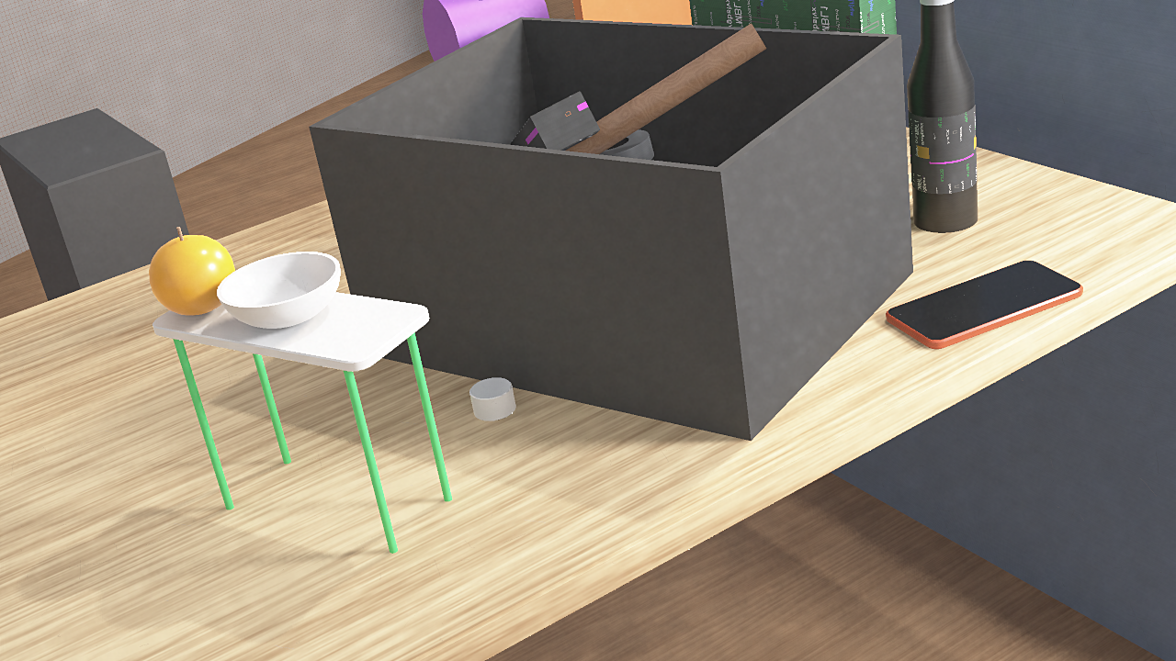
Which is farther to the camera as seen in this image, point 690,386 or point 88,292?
point 88,292

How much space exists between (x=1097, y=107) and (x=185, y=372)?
3.199ft

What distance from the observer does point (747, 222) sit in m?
1.062

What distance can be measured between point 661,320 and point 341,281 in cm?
48.9

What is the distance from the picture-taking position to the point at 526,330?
3.956 feet

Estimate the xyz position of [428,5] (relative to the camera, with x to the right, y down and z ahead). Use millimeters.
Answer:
(-162, -331, 1508)

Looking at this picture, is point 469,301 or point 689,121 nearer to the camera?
point 469,301

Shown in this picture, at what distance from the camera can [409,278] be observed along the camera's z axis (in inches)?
49.59

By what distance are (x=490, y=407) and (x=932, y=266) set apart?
1.406ft

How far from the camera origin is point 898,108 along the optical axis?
1.245m

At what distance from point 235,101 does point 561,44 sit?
2.727 m

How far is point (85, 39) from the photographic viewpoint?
357.0 cm

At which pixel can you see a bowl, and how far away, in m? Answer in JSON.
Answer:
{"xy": [280, 286], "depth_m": 1.076}

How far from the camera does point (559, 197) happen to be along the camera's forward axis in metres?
1.117

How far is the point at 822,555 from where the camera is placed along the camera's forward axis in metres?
2.037

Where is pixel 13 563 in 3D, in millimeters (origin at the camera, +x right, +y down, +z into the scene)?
(-435, 176, 1121)

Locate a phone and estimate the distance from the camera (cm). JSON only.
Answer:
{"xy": [983, 304], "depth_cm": 123.9}

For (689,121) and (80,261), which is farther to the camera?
(80,261)

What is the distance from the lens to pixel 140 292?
154.7 cm
